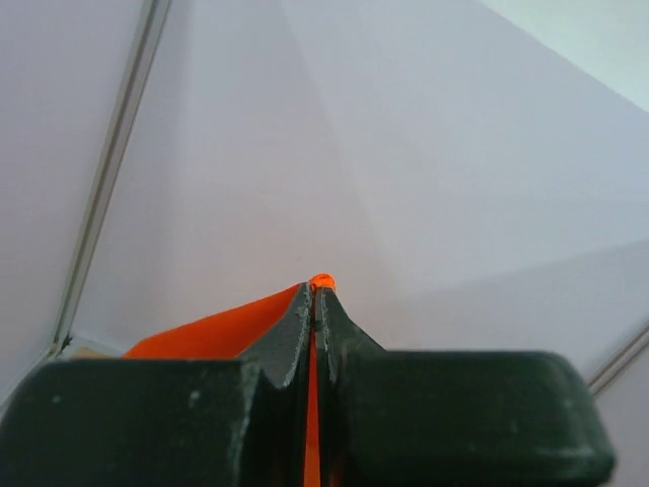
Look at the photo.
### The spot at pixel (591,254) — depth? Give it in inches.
About 32.6 in.

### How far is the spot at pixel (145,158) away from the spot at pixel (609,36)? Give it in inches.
It's about 32.1 in.

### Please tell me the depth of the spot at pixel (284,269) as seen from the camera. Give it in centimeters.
Close to 83.1 cm.

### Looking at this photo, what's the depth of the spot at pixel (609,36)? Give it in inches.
25.2 in, roughly.

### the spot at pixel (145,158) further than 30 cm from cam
yes

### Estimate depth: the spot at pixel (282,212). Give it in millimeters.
Approximately 774 mm.

